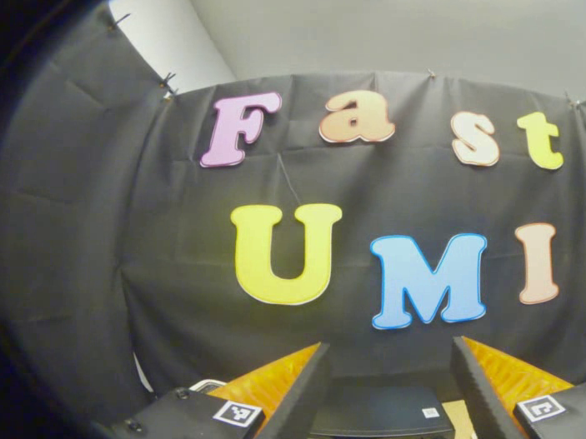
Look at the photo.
What's the distance from my viewpoint to the spot at pixel (391, 370)?
a: 118 centimetres
b: 56 centimetres
b: 56 centimetres
Could you estimate how far the spot at pixel (351, 296) is from the camera?
a: 61 centimetres
b: 93 centimetres
c: 142 centimetres
a: 61 centimetres
Say the depth of the spot at pixel (450, 175).
a: 57 centimetres
b: 126 centimetres
a: 57 centimetres
Estimate the distance between the camera and the spot at pixel (523, 217).
a: 11 centimetres
b: 50 centimetres
c: 24 centimetres
b: 50 centimetres
Depth of the spot at pixel (313, 304) from the viewer?
a: 63 centimetres
b: 40 centimetres
c: 98 centimetres
a: 63 centimetres
The spot at pixel (391, 370) from the spot at pixel (313, 304), distance?
a: 29 centimetres
b: 19 centimetres
a: 29 centimetres
